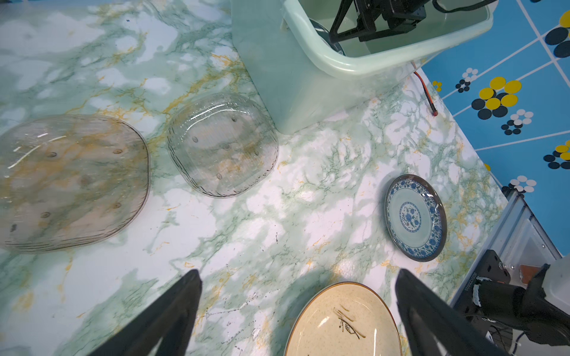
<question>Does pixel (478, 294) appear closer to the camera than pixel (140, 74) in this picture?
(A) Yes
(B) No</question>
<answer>B</answer>
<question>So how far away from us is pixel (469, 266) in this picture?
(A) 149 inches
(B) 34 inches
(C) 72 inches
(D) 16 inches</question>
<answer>D</answer>
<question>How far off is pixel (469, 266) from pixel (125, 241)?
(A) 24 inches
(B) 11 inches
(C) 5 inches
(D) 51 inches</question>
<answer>A</answer>
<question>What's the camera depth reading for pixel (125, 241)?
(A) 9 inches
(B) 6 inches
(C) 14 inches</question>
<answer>A</answer>
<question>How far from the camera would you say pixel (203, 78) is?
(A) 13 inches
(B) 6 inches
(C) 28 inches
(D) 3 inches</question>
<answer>A</answer>
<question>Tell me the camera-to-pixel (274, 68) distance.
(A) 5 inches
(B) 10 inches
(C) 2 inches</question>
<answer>B</answer>
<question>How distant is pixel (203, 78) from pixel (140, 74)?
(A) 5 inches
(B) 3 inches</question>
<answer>B</answer>
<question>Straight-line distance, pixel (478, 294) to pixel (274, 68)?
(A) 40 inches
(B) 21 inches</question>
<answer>B</answer>
